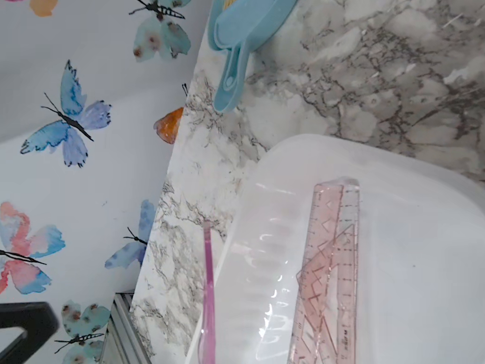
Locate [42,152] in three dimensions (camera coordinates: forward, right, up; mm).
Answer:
(428, -292, 40)

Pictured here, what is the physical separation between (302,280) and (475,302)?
0.107 meters

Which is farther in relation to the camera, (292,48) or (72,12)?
(72,12)

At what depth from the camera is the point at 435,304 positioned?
0.192 m

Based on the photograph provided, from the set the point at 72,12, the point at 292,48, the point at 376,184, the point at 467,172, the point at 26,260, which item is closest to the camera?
the point at 467,172

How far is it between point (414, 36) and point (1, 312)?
28.8cm

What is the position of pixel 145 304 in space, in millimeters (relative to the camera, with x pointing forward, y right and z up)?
(457, -152, -179)

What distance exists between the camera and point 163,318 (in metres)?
0.412

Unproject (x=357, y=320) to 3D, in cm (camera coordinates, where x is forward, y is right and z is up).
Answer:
(21.9, 7.8, -9.0)

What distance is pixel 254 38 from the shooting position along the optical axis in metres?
0.338

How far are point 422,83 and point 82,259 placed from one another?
506 millimetres

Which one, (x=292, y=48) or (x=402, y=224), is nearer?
(x=402, y=224)

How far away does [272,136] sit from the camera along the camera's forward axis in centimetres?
32.1

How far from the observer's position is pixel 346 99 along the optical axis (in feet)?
0.881

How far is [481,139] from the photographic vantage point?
0.199 m

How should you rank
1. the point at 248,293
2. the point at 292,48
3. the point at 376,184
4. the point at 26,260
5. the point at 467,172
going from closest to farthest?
the point at 467,172
the point at 376,184
the point at 248,293
the point at 292,48
the point at 26,260

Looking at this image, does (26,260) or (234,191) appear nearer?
(234,191)

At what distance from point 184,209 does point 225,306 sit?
0.592ft

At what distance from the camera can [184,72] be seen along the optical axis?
0.526m

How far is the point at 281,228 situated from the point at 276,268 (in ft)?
0.108

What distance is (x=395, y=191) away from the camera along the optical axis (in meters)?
0.217

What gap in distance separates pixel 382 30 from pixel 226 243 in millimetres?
185

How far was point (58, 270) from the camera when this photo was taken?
0.476 meters
